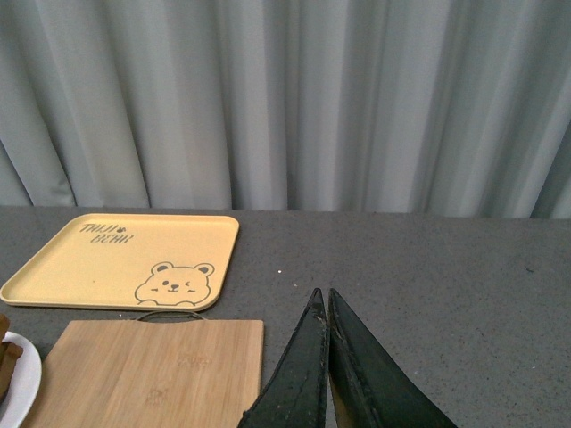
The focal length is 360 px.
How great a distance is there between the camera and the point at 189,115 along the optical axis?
594 mm

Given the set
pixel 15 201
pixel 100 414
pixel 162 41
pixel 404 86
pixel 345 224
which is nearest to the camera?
pixel 100 414

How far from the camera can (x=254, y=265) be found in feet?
1.791

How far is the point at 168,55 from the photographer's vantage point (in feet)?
1.774

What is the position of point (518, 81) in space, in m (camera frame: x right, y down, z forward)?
(0.371, -0.219, 0.561)

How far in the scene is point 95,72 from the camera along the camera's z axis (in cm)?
55.5

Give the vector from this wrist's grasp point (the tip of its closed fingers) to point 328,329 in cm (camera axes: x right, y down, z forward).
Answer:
(0.2, 0.3, -1.8)

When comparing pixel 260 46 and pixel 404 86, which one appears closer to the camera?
pixel 260 46

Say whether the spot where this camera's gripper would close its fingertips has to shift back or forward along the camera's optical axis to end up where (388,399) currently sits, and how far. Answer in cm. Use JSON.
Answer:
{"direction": "back", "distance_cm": 3.8}

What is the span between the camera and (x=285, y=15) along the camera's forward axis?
54.2cm

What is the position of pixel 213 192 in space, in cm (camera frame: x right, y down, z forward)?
(-13.8, -5.1, 68.1)

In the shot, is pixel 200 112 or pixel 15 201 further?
pixel 15 201

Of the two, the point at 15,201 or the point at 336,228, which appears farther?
the point at 15,201

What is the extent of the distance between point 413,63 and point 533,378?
0.459 meters

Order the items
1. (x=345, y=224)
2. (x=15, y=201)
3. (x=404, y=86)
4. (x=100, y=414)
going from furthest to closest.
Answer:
(x=15, y=201)
(x=345, y=224)
(x=404, y=86)
(x=100, y=414)

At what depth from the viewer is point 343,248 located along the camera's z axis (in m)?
0.583

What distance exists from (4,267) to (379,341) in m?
0.571

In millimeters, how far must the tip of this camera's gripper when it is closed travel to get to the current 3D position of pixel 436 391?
342

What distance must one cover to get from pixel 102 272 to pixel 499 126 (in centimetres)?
68.2

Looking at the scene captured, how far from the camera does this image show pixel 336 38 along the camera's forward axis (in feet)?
1.768

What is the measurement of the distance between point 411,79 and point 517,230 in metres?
0.325

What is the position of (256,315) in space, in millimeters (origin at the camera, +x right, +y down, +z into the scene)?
(-38, 125, 458)

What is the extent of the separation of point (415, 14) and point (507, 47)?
0.485ft

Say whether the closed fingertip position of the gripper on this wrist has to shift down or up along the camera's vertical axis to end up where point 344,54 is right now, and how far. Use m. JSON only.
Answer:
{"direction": "up", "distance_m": 0.276}

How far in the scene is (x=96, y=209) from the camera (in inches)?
27.35

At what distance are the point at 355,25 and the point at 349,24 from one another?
0.042 ft

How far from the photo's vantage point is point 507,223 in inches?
25.38
